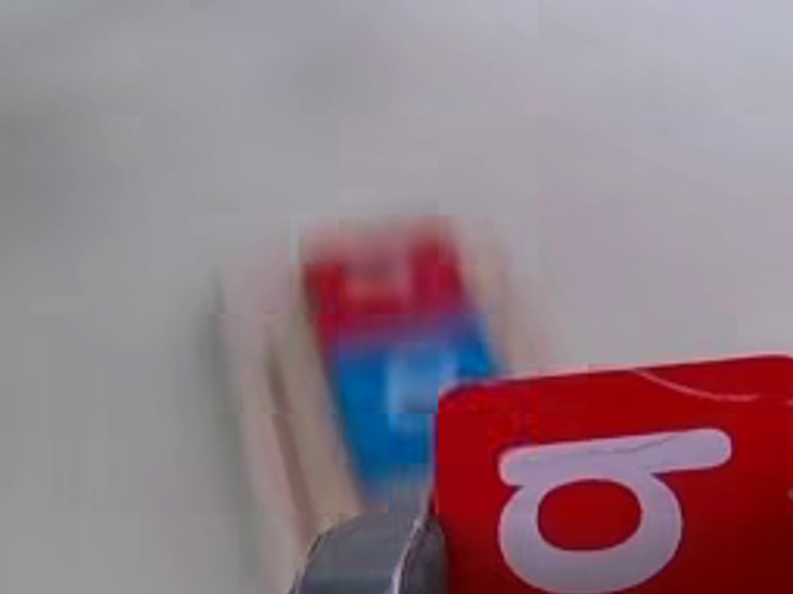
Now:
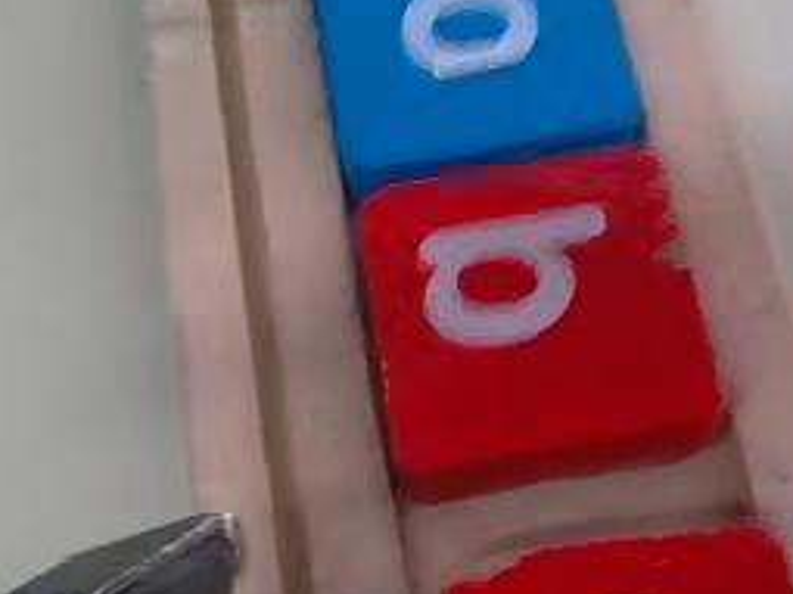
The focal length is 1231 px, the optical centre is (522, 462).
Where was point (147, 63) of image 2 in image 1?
[238, 430]
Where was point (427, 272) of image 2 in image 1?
hidden
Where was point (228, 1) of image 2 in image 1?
[280, 391]
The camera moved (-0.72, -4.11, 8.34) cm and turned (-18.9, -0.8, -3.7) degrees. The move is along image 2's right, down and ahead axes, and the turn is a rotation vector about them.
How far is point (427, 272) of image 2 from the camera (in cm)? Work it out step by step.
Match in image 1: hidden, so can't triangulate
Depth by eye ≈ 12.2 cm
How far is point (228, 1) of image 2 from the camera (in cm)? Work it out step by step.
Match in image 1: (280, 391)
Lens distortion: small
Without the rotation = (280, 391) rotated by (18.9, 0.8, 3.7) degrees = (299, -56)
Parallax in x = 299 − 228 = 71 px
Pixels from centre = 299 − 522 = -223 px
Depth = (focal length × move right − pixels from centre × move ahead) / parallax = (1231 × (-0.72) − (-223) × 8.34) / 71 = (-886.32 − (-1859.82)) / 71 = 973.5 / 71 = 13.7 cm
